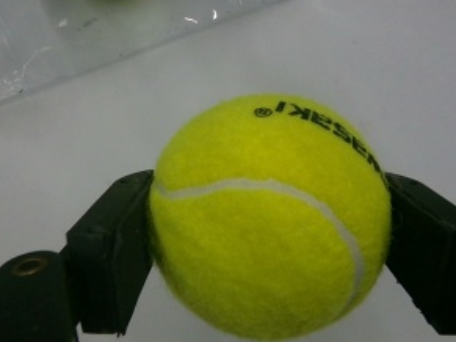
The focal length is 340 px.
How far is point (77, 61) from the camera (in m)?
0.22
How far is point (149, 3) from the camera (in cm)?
23.4
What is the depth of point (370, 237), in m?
0.07
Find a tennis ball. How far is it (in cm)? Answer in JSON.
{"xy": [270, 204], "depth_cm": 6.9}
